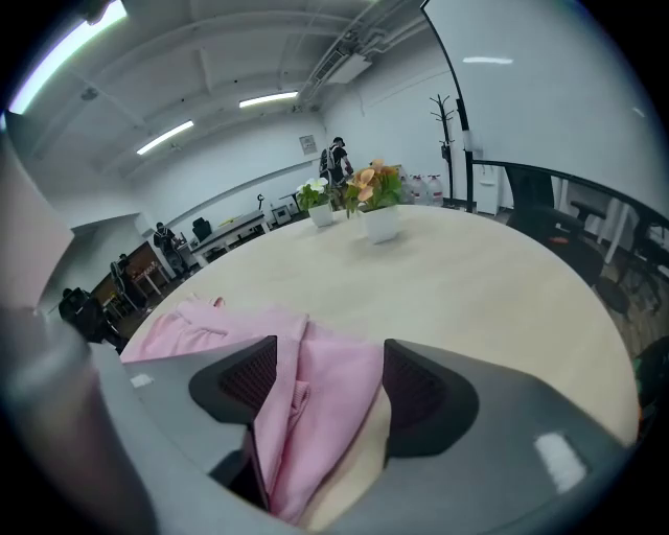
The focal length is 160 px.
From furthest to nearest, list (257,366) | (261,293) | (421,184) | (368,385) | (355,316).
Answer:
(421,184) → (261,293) → (355,316) → (368,385) → (257,366)

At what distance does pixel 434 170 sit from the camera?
2166 mm

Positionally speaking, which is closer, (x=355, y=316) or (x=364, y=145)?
(x=355, y=316)

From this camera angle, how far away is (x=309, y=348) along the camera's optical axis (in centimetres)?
13.6

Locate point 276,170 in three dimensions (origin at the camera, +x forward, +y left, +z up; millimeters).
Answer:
(3958, 1540, 2573)

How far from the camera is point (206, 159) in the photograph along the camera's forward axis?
118.12 inches

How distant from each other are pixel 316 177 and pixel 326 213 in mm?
4787

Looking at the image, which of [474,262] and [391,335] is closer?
[391,335]

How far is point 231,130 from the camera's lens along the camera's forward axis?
2995 mm

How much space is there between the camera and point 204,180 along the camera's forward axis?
10.433 feet

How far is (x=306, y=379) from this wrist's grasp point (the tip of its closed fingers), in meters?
0.04

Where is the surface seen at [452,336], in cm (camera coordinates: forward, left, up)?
(11.6, -11.0, -6.8)

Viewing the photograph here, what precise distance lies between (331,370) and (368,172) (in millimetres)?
284

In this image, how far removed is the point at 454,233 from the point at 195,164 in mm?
5178

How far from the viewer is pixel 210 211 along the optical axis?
11.646 feet

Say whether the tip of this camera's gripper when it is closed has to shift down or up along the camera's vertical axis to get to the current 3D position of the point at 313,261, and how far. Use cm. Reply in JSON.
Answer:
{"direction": "up", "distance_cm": 5.4}

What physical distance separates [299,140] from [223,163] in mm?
2222

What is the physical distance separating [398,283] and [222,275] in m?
0.46

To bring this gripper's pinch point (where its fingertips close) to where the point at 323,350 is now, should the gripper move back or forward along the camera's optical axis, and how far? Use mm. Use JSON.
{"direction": "forward", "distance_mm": 24}

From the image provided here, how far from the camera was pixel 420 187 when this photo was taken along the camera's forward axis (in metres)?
2.38

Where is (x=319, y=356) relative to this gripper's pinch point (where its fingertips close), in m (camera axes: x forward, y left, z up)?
(0.019, 0.004, -0.030)

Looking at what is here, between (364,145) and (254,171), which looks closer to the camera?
(364,145)

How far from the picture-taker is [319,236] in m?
0.43

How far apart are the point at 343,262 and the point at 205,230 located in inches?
187.79

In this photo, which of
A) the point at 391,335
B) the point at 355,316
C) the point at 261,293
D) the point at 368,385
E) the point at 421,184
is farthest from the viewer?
the point at 421,184

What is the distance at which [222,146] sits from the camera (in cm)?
306.2

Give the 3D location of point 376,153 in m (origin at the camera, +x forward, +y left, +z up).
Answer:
(3.040, -1.010, 2.432)
